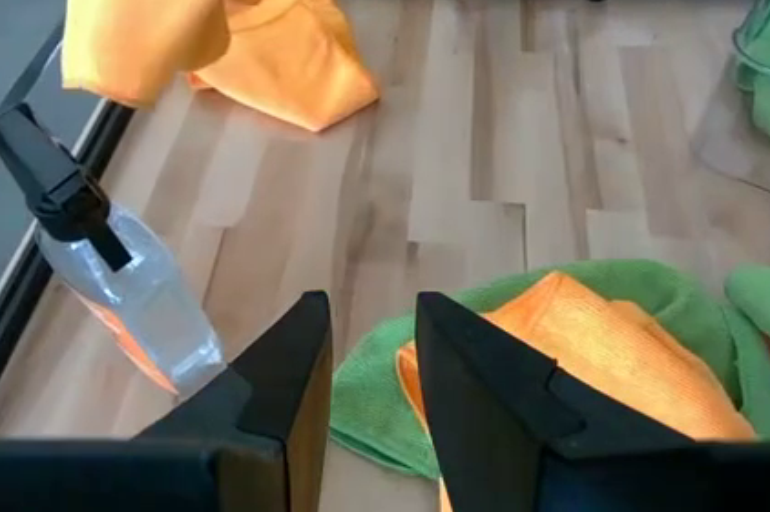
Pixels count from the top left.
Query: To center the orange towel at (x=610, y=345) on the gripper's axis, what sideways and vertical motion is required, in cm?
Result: right: 14.3 cm and down: 11.7 cm
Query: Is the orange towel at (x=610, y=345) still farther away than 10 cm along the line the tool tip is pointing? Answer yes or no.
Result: yes
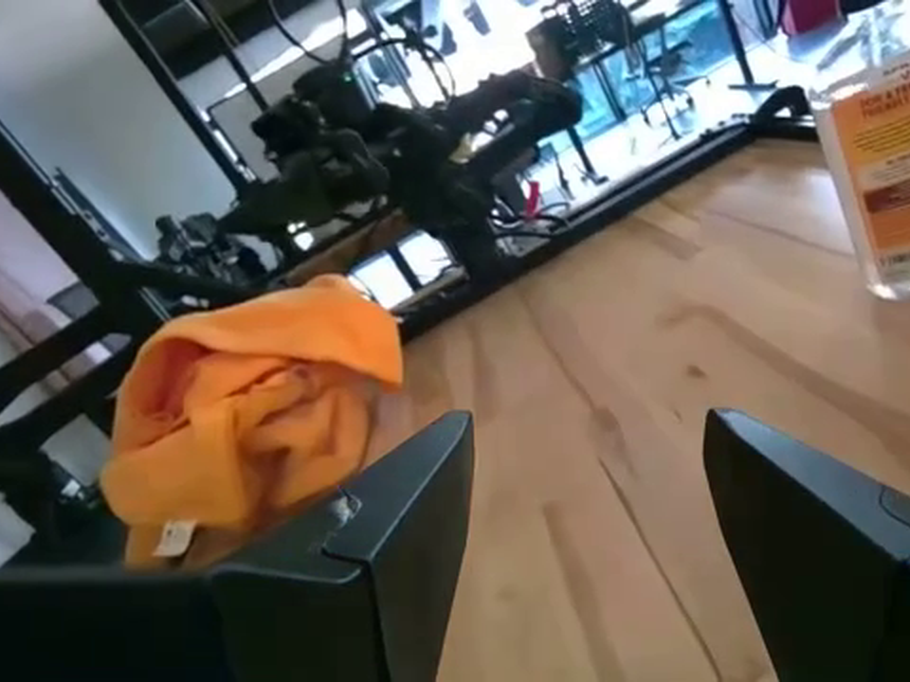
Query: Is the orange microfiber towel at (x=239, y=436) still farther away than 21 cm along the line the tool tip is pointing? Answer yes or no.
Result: yes
